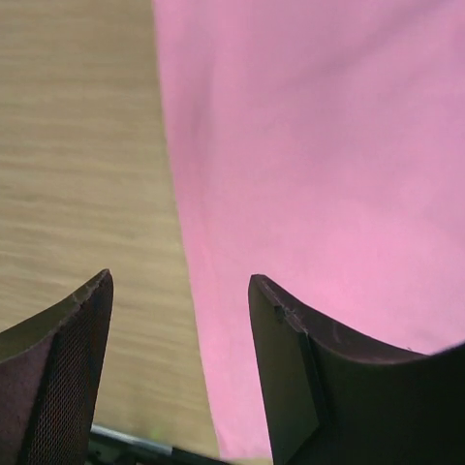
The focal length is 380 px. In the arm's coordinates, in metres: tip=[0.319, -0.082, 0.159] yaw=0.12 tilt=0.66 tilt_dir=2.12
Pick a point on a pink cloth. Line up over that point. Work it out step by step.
Pink cloth: at (333, 125)
Spot straight below the gripper: (244, 207)
Offset right in the picture: about 0.057 m
Offset up in the picture: about 0.060 m
Picture right, in the arm's axes = (cos(yaw), sin(yaw)) = (cos(0.12), sin(0.12)) = (0.993, 0.120)
Picture up, in the arm's axes = (-sin(yaw), cos(yaw)) = (-0.120, 0.993)
Move = offset right * picture right + offset up * picture up = 0.057 * (0.993, 0.120) + 0.060 * (-0.120, 0.993) = (0.049, 0.066) m
New position = tip + move = (0.319, -0.082) + (0.049, 0.066) = (0.368, -0.016) m
Distance to move = sqrt(0.049^2 + 0.066^2) = 0.082 m
Already lined up (within 0.02 m)? 0.082 >= 0.02, so no
